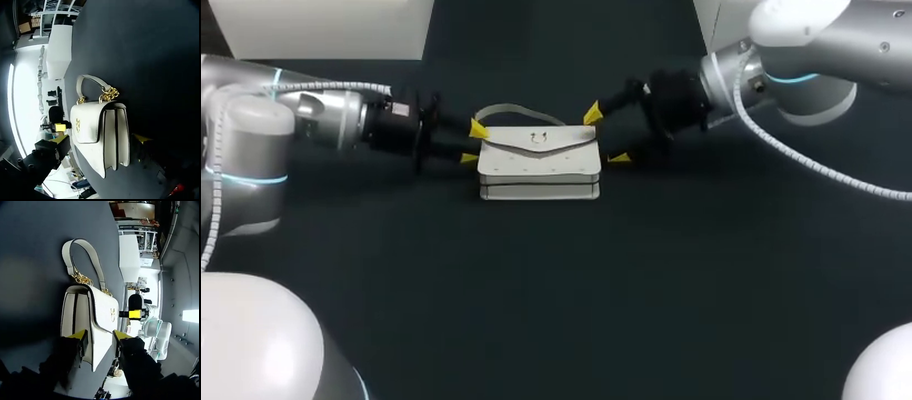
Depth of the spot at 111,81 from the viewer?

16.3 centimeters

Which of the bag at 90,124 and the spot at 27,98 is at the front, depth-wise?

the bag at 90,124

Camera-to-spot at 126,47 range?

11.8 centimeters

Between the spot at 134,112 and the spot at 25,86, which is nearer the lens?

the spot at 134,112

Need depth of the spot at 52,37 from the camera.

37.6 centimeters

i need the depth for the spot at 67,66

50.4 centimeters

